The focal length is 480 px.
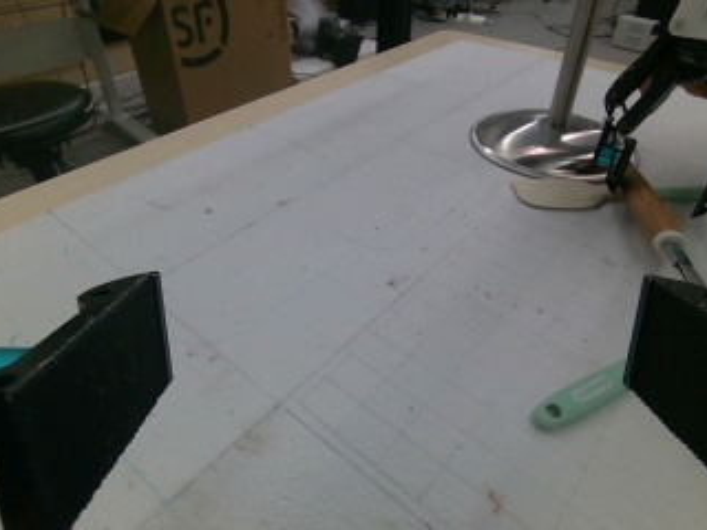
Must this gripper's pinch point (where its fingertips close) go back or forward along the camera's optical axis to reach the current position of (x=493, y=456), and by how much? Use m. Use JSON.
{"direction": "forward", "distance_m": 0.099}

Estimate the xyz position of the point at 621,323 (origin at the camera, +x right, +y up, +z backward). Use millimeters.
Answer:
(153, -33, -274)

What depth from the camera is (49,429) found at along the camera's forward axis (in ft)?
0.196

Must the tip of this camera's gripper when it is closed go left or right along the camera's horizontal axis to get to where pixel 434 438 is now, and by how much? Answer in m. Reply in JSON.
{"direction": "right", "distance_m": 0.028}

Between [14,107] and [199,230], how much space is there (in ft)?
3.129

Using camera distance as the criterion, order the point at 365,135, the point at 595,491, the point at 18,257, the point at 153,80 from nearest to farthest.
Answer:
the point at 595,491 < the point at 18,257 < the point at 365,135 < the point at 153,80

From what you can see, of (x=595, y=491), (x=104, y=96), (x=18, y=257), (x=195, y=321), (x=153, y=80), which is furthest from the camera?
(x=104, y=96)

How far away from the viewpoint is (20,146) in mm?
960

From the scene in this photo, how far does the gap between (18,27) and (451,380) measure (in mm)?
2003

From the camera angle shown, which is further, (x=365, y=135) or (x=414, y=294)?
(x=365, y=135)

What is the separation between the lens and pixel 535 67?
1.994 feet

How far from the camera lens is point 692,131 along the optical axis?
1.534 feet

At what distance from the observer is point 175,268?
1.013 ft

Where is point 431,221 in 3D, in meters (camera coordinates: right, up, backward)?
(0.057, 0.031, -0.350)

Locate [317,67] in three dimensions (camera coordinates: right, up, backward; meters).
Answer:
(-0.178, 0.965, -2.332)

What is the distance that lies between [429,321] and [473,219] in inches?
4.34

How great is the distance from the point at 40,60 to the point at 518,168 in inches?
74.84

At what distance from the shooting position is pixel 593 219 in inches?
13.87

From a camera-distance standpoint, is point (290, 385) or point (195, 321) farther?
point (195, 321)

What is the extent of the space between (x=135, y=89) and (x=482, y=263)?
226.6 centimetres

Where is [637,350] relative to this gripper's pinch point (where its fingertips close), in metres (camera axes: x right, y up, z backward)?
(0.046, -0.009, 0.022)

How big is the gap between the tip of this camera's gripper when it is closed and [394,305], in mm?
172

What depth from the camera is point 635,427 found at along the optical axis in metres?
0.224

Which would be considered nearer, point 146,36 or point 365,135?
point 365,135

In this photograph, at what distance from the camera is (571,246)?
0.328m

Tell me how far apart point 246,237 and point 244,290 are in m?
0.054

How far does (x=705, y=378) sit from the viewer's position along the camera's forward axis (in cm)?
7.5
